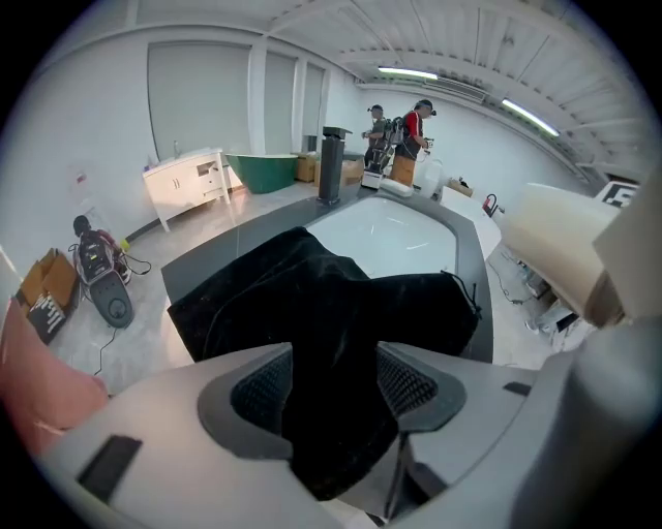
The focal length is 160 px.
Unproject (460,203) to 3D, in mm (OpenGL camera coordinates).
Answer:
(1593, 803, -1557)

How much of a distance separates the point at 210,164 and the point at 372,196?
2250 mm

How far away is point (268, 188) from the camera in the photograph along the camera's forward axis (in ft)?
7.458

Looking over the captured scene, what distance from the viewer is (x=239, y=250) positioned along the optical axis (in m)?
0.231

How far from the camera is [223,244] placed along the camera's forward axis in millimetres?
238

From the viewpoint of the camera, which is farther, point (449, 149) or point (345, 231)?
point (449, 149)

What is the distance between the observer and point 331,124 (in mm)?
2969

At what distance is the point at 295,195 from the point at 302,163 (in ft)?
2.614

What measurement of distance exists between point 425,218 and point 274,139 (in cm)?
334.6

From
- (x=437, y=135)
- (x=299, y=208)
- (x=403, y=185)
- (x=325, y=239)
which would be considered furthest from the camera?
(x=437, y=135)

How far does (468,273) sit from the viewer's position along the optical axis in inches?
10.36

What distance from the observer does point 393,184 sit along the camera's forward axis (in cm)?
53.5

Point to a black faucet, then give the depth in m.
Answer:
[332,166], 0.322 m

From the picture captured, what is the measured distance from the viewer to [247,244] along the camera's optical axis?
24.3 centimetres

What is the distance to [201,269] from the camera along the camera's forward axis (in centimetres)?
19.5

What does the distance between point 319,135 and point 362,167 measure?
170.5cm

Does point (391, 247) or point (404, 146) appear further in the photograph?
point (404, 146)

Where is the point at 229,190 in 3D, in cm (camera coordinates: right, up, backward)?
(-178.4, 131.2, -223.1)

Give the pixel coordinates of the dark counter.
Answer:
(206, 270)

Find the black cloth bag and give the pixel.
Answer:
(321,301)
